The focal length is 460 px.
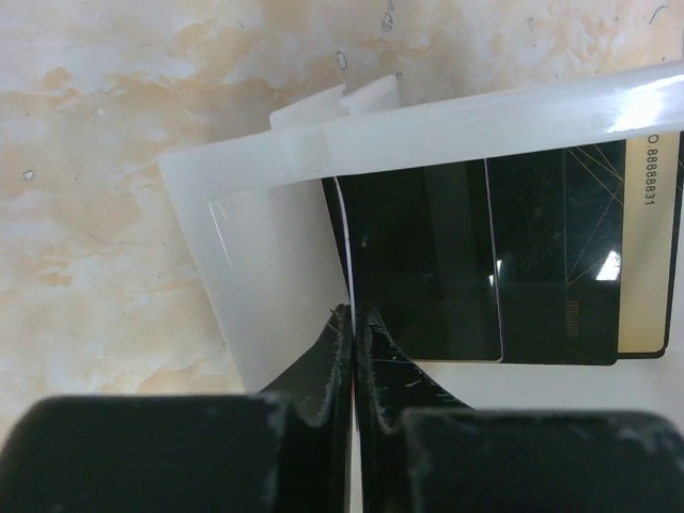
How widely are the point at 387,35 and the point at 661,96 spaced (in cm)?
11.8

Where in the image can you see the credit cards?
(418, 267)

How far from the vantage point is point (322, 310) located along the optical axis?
16.0 centimetres

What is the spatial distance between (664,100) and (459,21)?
0.13m

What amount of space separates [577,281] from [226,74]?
0.15 meters

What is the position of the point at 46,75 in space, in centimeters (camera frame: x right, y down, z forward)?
(-7.7, -4.7, 12.1)

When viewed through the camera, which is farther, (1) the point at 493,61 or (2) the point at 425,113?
(1) the point at 493,61

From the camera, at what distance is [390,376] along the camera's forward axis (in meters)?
0.09

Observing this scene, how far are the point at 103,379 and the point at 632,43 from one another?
29.7 cm

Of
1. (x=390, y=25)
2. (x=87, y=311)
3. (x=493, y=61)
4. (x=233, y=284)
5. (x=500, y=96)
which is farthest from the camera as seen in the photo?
(x=493, y=61)

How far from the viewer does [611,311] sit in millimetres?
182

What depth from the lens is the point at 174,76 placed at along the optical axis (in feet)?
0.45

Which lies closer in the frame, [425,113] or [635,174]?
[425,113]

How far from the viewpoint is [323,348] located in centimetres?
10.7

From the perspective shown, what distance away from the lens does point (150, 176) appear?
0.14m

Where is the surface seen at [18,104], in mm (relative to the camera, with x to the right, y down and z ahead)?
(-83, -39, 119)

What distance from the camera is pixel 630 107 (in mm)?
71

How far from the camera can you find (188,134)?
0.14 metres
